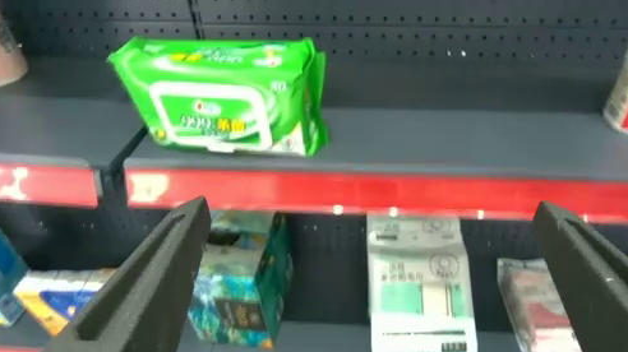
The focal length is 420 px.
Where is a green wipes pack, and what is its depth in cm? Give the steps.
Position in the image: (225, 93)
Edge pixels: (130, 96), (320, 97)
Size in pixels = sqrt((320 - 130)^2 + (97 - 96)^2) = 190 px
Physical size ≈ 20.1 cm
Distance = focal length * physical size / size in pixels = 420 * 20.1 / 190 = 44.4 cm
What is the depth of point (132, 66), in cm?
42.5
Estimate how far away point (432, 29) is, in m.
0.64
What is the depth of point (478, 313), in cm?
82.0
